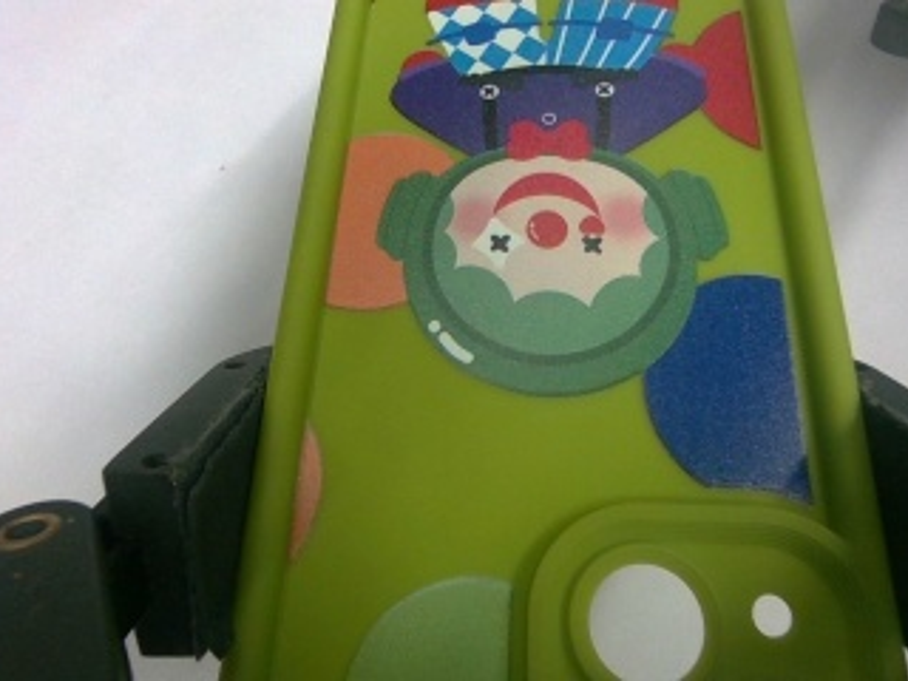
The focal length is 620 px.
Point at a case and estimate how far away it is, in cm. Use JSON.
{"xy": [546, 427], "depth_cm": 7.3}
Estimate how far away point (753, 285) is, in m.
0.076
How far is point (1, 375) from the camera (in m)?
0.145
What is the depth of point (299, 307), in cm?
7.8
